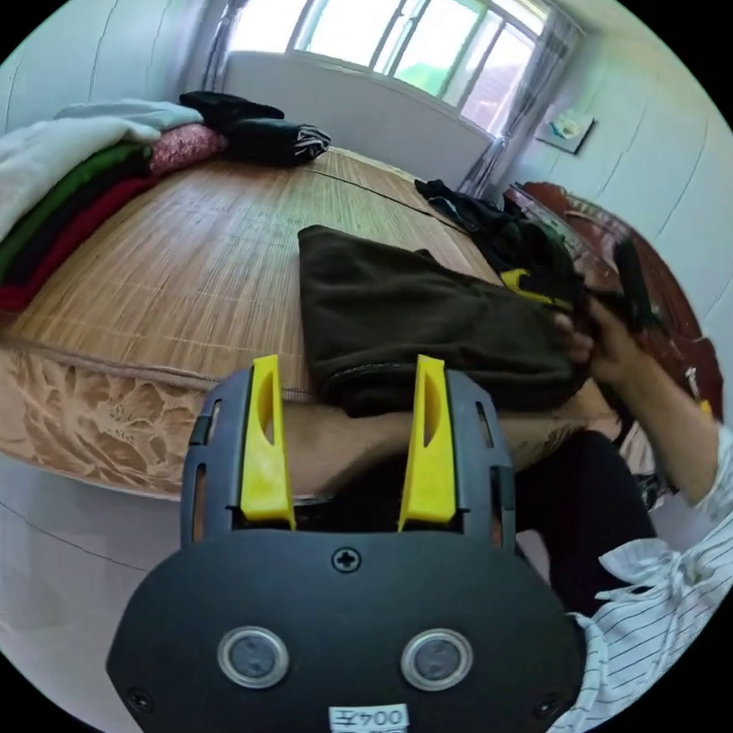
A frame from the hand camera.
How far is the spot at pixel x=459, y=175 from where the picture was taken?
241.9 cm
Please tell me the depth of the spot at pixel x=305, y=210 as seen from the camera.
54.4 cm
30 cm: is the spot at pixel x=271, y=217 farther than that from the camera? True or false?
True
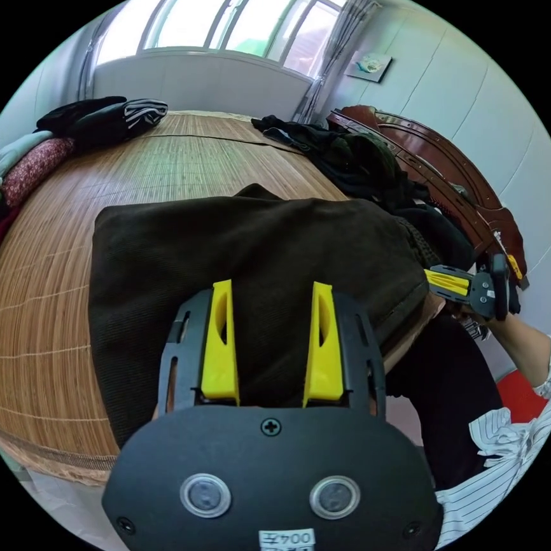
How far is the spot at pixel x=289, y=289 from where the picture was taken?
21.8 cm
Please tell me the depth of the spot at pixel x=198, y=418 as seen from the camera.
4.3 cm
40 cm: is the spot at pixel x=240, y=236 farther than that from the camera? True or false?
False
